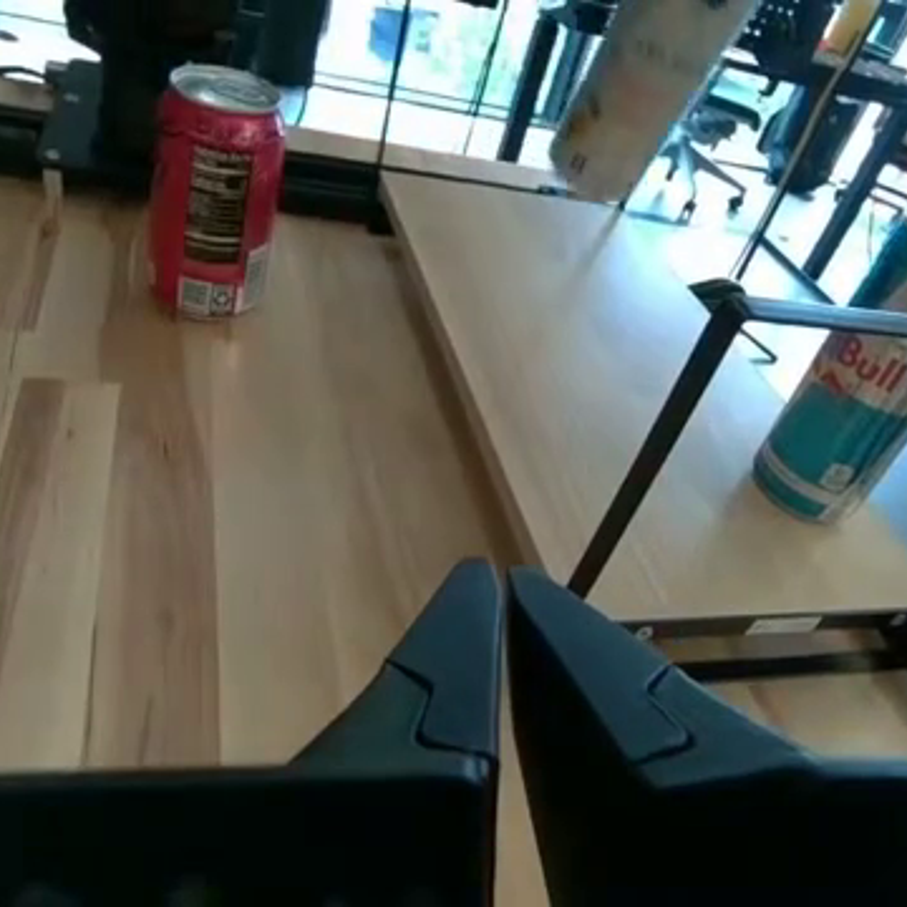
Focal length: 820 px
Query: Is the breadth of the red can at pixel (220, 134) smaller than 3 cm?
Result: no
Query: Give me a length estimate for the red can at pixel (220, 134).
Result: It comes to about 12.6 cm.
